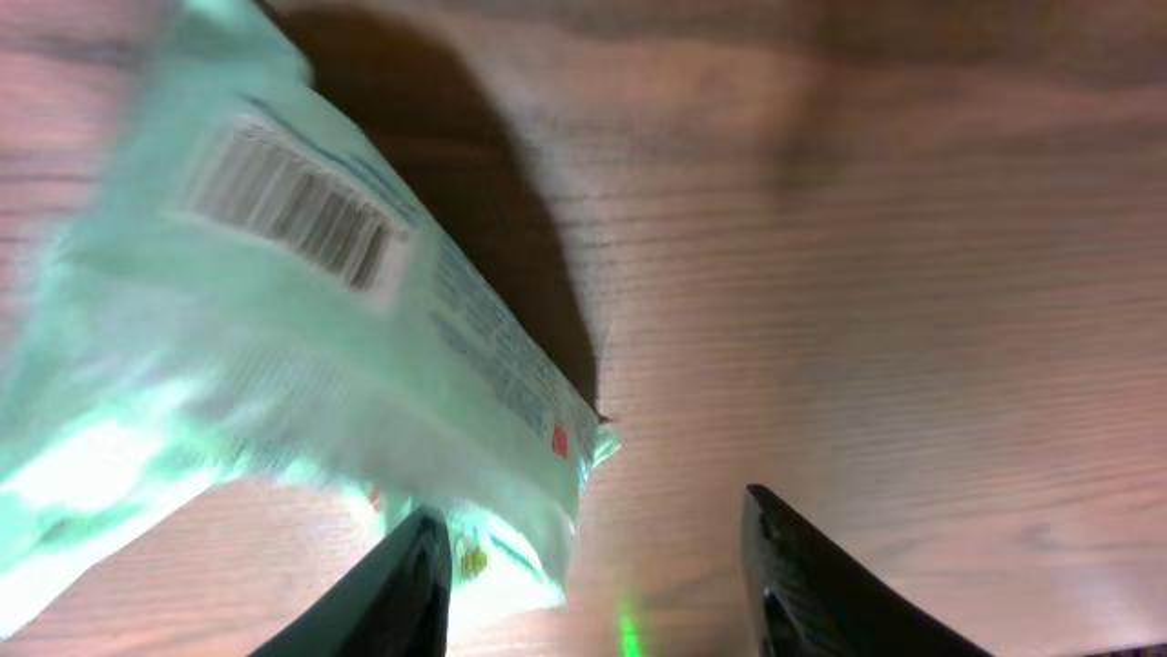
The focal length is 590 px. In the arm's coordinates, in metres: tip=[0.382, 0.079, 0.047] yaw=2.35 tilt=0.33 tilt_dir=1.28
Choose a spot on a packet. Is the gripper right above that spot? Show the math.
Packet: at (274, 336)
Spot straight below the gripper: (539, 317)
Error right in the picture ≈ -0.039 m
Error up in the picture ≈ 0.034 m (measured in the arm's xy plane; from this camera angle, the point appears below the landing spot)
Picture right, in the arm's axes = (cos(yaw), sin(yaw)) = (cos(2.35), sin(2.35)) = (-0.703, 0.711)
Picture up, in the arm's axes = (-sin(yaw), cos(yaw)) = (-0.711, -0.703)
Move = error right * picture right + error up * picture up = -0.039 * (-0.703, 0.711) + 0.034 * (-0.711, -0.703) = (0.003, -0.052) m
New position = tip + move = (0.382, 0.079) + (0.003, -0.052) = (0.385, 0.027) m
Length of the move = sqrt(0.003^2 + (-0.052)^2) = 0.052 m
Lined up (within 0.02 m)? 0.052 >= 0.02, so no
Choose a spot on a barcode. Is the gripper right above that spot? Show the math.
Barcode: at (265, 192)
Spot straight below the gripper: (539, 317)
Error right in the picture ≈ -0.039 m
Error up in the picture ≈ 0.049 m
Picture right, in the arm's axes = (cos(yaw), sin(yaw)) = (cos(2.35), sin(2.35)) = (-0.703, 0.711)
Picture up, in the arm's axes = (-sin(yaw), cos(yaw)) = (-0.711, -0.703)
Move = error right * picture right + error up * picture up = -0.039 * (-0.703, 0.711) + 0.049 * (-0.711, -0.703) = (-0.007, -0.062) m
New position = tip + move = (0.382, 0.079) + (-0.007, -0.062) = (0.375, 0.017) m
Length of the move = sqrt((-0.007)^2 + (-0.062)^2) = 0.062 m
Lined up (within 0.02 m)? 0.062 >= 0.02, so no
